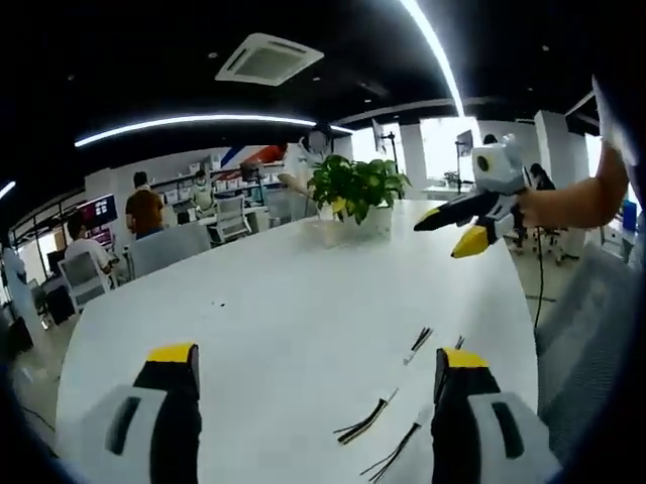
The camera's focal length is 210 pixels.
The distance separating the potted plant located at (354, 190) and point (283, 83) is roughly 3672 mm.
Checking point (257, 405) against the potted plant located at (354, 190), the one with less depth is point (257, 405).
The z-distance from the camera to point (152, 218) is 1714 mm.
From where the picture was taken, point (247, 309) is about 420 mm away.
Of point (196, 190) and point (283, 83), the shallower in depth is point (283, 83).
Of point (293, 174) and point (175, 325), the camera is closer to point (175, 325).
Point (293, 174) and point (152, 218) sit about 1582 mm from each other.
